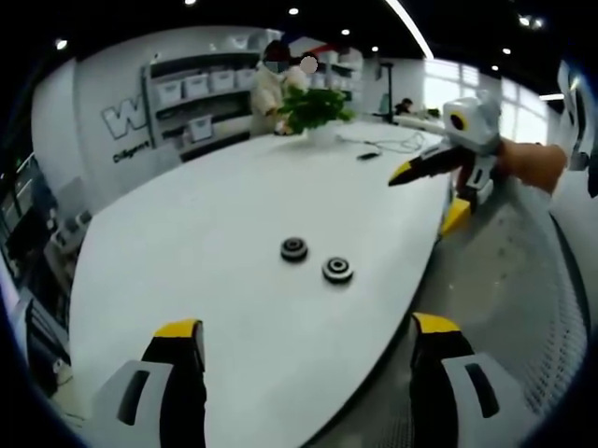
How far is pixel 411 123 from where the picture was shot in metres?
2.806

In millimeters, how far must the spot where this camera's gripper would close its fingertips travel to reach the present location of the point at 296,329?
122

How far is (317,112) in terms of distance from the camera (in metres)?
0.757

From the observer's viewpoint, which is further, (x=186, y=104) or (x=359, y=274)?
(x=186, y=104)

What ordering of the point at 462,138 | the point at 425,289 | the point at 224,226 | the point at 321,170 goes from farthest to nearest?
the point at 321,170 > the point at 224,226 > the point at 425,289 > the point at 462,138

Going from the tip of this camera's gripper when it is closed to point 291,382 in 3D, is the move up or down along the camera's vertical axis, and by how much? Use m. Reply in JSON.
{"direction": "down", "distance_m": 0.103}

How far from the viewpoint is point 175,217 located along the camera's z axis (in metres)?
0.462

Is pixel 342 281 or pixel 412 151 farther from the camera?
pixel 412 151

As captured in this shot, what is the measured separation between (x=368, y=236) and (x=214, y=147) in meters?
2.623

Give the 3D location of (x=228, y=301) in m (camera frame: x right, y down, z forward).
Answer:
(-0.106, 0.101, 0.255)

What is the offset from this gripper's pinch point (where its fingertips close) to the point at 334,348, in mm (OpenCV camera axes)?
(31, 77, 79)

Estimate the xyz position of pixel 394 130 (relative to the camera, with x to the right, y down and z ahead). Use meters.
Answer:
(0.751, -0.819, 1.366)

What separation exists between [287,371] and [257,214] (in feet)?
1.092

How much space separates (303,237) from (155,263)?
30.8 centimetres

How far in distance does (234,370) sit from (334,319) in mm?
137

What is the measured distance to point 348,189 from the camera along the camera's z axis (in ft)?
1.641

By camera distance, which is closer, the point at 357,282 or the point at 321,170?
the point at 357,282

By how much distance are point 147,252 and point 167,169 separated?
92.3 cm

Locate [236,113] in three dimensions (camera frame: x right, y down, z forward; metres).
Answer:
(-0.993, -1.734, 2.482)

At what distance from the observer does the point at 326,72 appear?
2.776 m

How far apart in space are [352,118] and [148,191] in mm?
973

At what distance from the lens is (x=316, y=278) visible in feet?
0.923

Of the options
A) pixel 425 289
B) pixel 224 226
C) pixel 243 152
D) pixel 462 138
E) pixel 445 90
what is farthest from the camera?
pixel 445 90

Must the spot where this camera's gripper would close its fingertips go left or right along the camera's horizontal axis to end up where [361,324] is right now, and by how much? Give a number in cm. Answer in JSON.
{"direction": "right", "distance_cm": 6.7}

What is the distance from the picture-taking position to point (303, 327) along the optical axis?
0.221 metres

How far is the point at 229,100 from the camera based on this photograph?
2.289 meters

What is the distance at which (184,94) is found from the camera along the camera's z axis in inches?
58.69
